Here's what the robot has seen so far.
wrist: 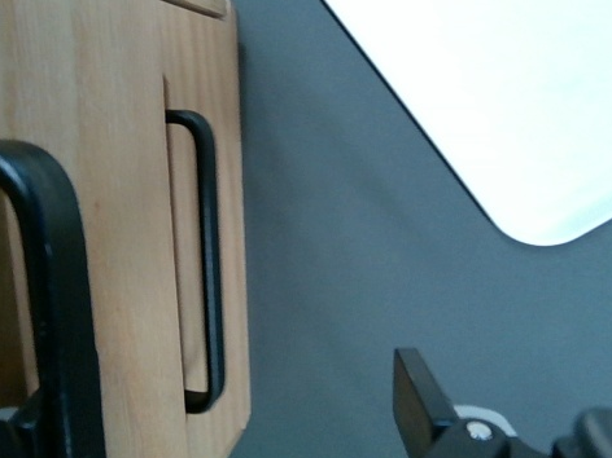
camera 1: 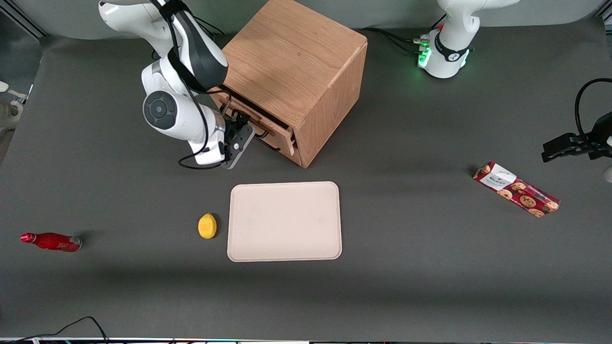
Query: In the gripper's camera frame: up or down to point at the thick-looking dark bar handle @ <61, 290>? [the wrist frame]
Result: Up.
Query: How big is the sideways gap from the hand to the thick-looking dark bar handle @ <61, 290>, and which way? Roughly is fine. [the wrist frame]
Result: Left: 41 mm.
